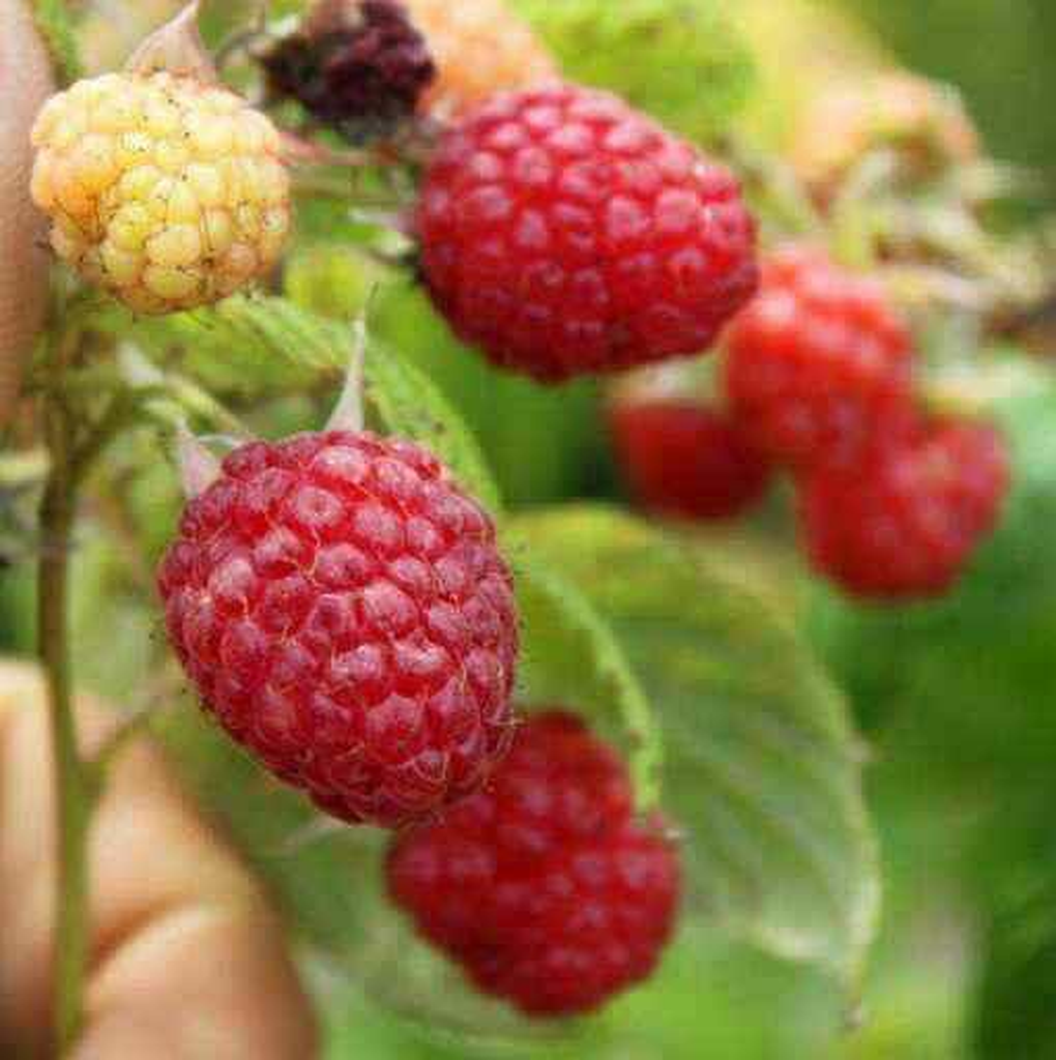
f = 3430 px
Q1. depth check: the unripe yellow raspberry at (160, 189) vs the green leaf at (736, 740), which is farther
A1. My answer is the green leaf.

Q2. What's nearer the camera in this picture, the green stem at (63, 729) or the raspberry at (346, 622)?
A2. The raspberry sits closer.

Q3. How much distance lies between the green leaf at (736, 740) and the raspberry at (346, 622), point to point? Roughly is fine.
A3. Close to 3in.

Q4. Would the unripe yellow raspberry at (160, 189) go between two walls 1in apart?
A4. Yes.

